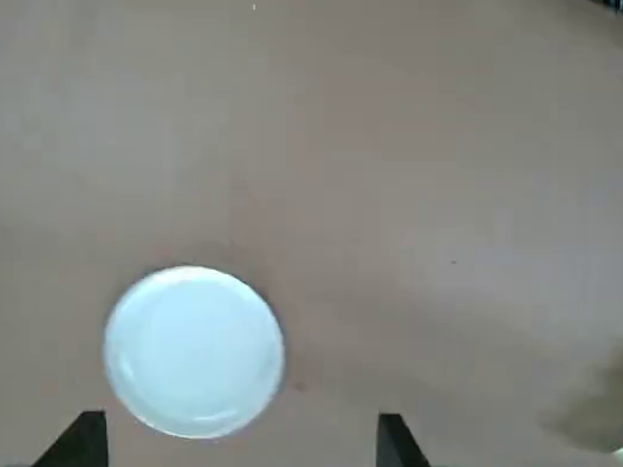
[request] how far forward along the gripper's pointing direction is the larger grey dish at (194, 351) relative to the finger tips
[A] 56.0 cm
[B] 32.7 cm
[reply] B
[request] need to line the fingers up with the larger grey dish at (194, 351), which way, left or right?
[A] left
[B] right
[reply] A
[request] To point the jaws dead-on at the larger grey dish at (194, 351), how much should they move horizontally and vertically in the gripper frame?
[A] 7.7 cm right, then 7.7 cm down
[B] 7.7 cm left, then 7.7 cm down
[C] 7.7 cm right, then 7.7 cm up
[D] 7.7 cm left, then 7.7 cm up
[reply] B
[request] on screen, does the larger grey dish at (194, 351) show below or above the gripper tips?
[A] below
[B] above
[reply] B
